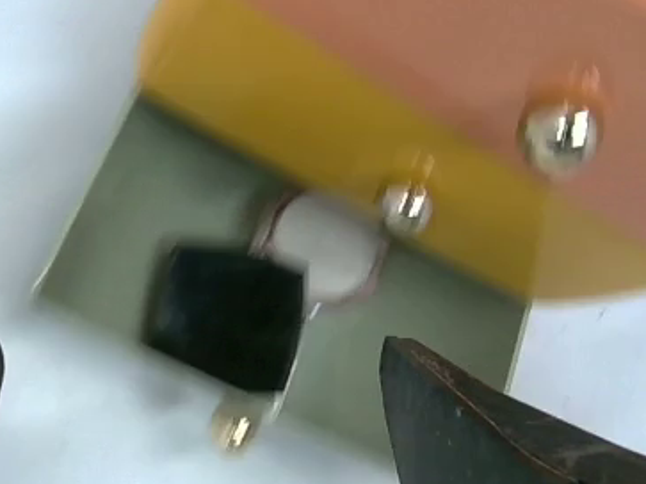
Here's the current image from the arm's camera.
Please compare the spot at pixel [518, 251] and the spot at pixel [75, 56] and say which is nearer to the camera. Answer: The spot at pixel [518, 251]
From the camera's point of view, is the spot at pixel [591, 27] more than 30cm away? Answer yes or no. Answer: No
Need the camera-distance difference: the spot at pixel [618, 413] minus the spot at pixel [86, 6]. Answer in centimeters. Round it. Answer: 12cm
